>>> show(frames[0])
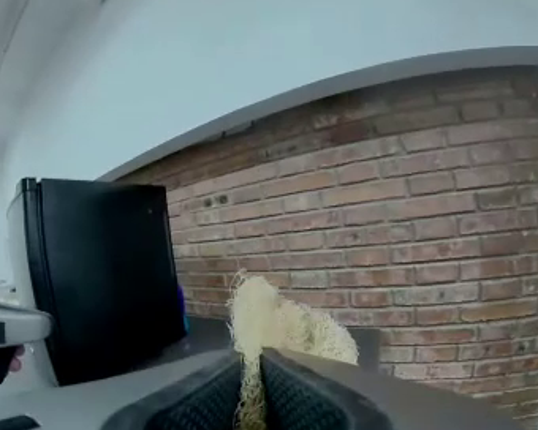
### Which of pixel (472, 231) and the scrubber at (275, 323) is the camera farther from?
Pixel (472, 231).

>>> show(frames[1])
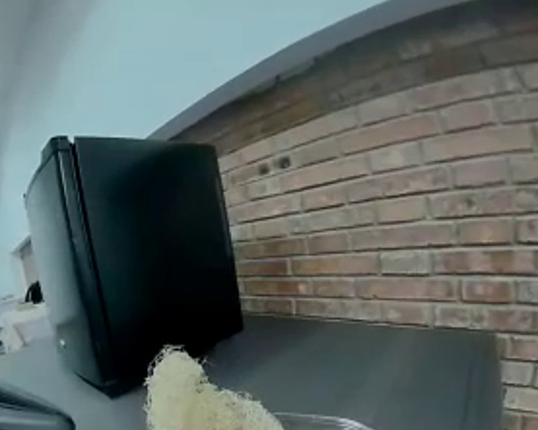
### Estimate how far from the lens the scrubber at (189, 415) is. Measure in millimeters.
92 millimetres.

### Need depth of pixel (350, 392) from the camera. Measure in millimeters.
406 millimetres.

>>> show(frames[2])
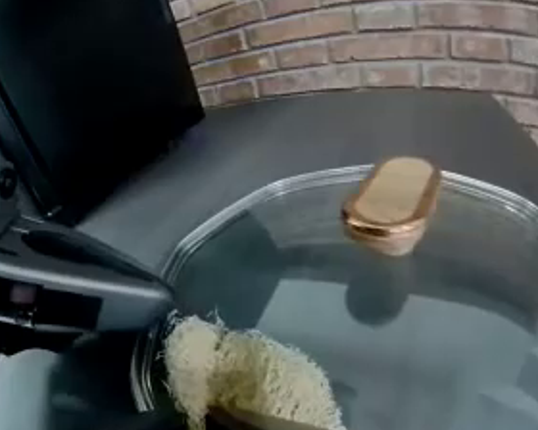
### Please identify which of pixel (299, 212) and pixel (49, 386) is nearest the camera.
Pixel (49, 386).

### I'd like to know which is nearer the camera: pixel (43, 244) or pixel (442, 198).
Pixel (43, 244).

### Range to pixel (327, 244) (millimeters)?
218 millimetres.

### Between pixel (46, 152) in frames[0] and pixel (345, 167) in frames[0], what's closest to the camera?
Pixel (345, 167) in frames[0].

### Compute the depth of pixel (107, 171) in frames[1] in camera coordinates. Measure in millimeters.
484 millimetres.

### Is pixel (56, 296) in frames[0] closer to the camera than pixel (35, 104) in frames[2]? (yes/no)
No.

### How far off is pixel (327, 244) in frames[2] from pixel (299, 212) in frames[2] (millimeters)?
52 millimetres.

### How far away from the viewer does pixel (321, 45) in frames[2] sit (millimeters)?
614 millimetres.

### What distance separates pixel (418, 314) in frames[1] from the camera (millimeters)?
662 millimetres.

